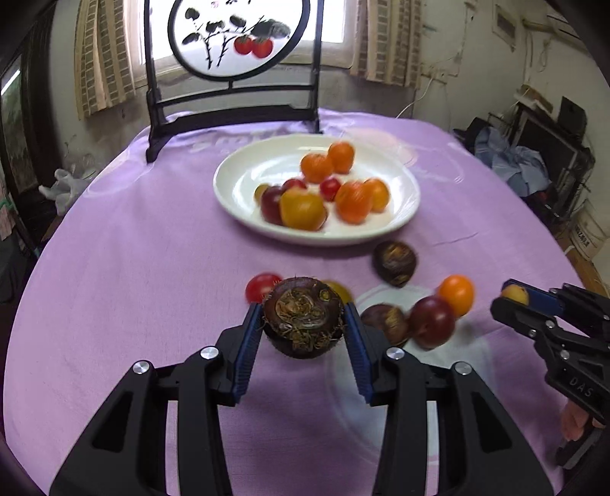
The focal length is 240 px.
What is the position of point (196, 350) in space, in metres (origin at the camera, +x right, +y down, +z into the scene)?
(-0.080, 0.075, 0.155)

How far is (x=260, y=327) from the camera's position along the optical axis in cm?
11.0

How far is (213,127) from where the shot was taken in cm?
45.2

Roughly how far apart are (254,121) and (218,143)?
3.81 inches

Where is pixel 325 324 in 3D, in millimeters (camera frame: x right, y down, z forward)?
(11, 34, 106)

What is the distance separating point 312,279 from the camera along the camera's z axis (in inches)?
4.86

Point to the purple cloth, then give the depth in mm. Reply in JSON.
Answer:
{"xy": [126, 267], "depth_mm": 197}

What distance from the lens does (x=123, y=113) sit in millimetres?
765

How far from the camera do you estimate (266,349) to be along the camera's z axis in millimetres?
162

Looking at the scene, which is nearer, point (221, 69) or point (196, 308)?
point (196, 308)

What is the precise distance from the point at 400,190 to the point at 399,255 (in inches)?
5.16

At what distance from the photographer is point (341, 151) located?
303 mm

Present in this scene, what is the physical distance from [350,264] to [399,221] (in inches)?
2.50

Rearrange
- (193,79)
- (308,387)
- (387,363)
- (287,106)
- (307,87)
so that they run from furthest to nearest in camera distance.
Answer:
(193,79)
(287,106)
(307,87)
(308,387)
(387,363)

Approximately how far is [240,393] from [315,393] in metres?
0.09

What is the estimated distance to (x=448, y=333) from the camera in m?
0.14

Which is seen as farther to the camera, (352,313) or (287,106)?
(287,106)

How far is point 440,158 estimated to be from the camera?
0.41 meters
